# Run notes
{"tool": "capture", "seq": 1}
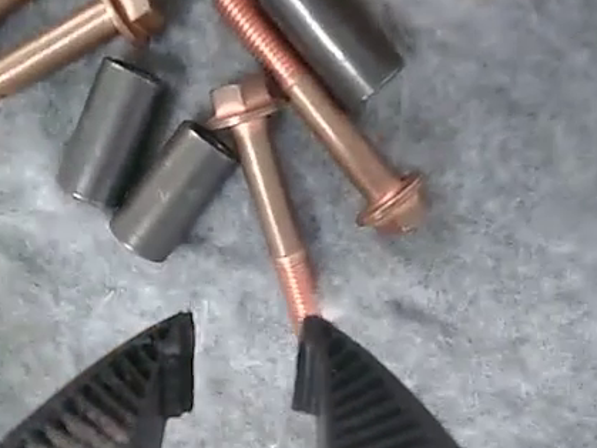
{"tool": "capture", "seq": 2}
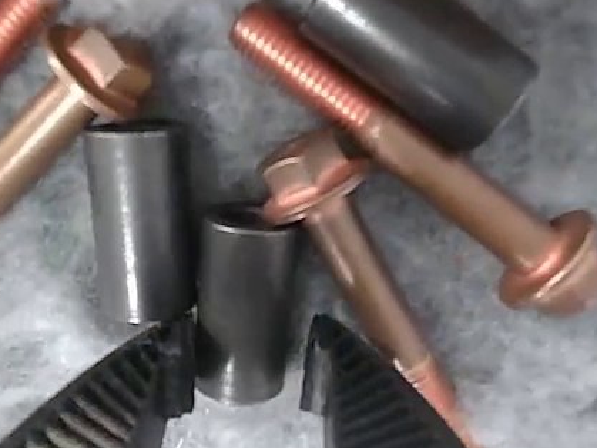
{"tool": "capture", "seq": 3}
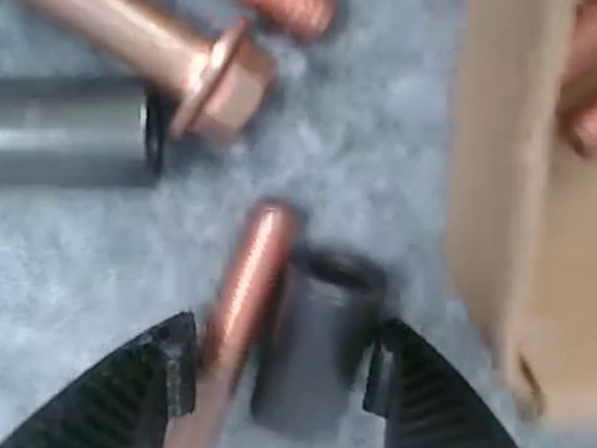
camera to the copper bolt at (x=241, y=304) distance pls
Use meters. 0.119
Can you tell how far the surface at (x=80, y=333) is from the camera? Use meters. 0.126
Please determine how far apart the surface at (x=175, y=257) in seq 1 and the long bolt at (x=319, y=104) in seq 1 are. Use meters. 0.058
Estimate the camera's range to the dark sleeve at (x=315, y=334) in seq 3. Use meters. 0.118
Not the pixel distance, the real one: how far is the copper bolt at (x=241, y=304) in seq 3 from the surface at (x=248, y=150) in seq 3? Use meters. 0.029
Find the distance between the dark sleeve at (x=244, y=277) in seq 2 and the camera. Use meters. 0.114
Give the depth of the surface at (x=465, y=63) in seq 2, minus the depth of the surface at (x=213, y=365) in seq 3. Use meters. -0.022
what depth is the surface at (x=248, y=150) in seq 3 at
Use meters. 0.115
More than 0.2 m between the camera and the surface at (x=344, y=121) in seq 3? no
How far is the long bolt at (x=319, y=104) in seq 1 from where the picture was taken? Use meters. 0.159
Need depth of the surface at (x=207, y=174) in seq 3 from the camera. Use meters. 0.116
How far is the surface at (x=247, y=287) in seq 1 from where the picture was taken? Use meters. 0.178
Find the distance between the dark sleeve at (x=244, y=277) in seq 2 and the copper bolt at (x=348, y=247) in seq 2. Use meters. 0.019
